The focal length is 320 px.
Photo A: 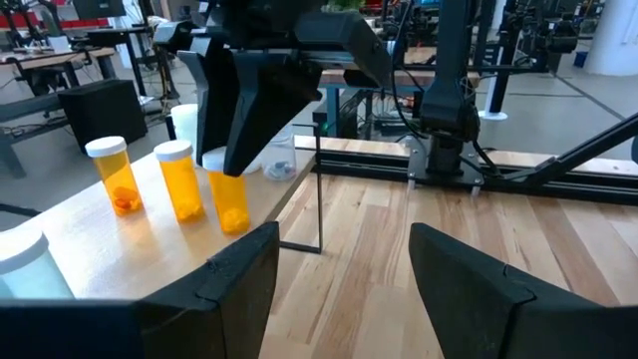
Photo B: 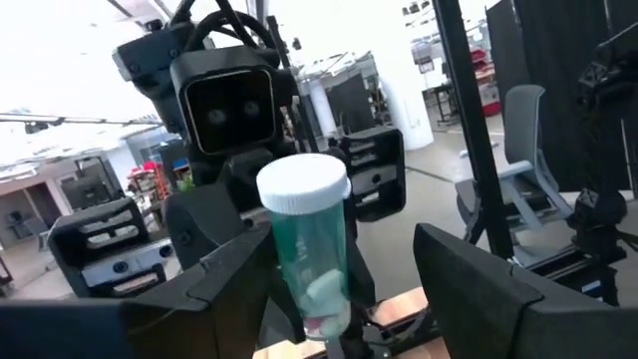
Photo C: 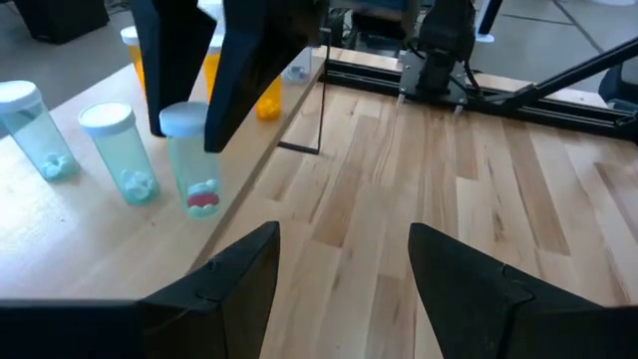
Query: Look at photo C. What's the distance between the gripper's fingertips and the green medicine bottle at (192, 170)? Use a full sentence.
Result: The Euclidean distance from the gripper fingertips to the green medicine bottle at (192, 170) is 3.9 inches.
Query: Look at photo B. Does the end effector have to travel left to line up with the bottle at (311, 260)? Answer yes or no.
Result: yes
